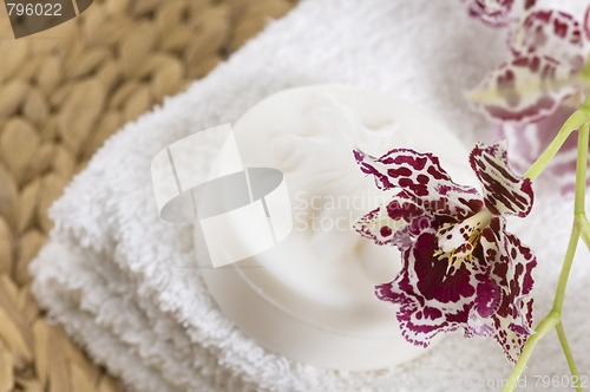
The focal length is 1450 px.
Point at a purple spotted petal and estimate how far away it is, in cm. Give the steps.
Location: (511, 287)
Endpoints: (500, 224), (517, 358)
Size in pixels = √((517 - 500)² + (358 - 224)²) = 135 px
Actual size ≈ 3.1 cm
Depth = focal length × actual size / size in pixels = 1450 × 3.1 / 135 = 33.3 cm
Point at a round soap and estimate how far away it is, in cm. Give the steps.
Location: (322, 235)
Endpoints: (306, 360), (346, 86)
Size in pixels = √((346 - 306)² + (360 - 86)²) = 277 px
Actual size ≈ 7.2 cm
Depth = focal length × actual size / size in pixels = 1450 × 7.2 / 277 = 37.7 cm
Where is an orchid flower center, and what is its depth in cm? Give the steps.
Location: (461, 237)
Endpoints: (439, 259), (489, 211)
Size in pixels = √((489 - 439)² + (259 - 211)²) = 69 px
Actual size ≈ 1.6 cm
Depth = focal length × actual size / size in pixels = 1450 × 1.6 / 69 = 33.6 cm
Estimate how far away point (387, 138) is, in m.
0.387
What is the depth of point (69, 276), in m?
0.416
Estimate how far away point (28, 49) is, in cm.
45.5
